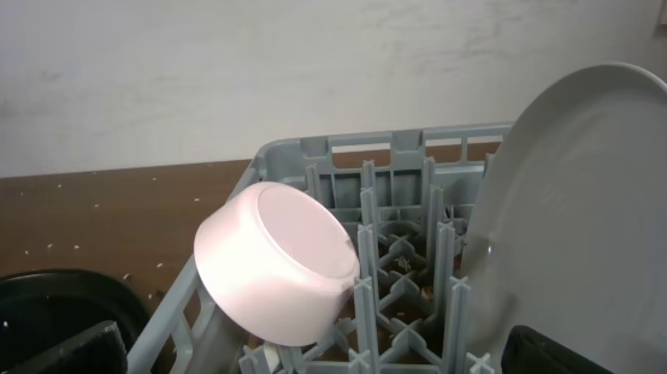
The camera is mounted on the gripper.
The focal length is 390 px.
### Tell me whether the grey rack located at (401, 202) is left or right of the end effector. Tell me briefly.
Hmm, right.

### The grey rack: how far in front of the fingers, along the direction the hand points in m? Tell me briefly.
Approx. 0.325 m.

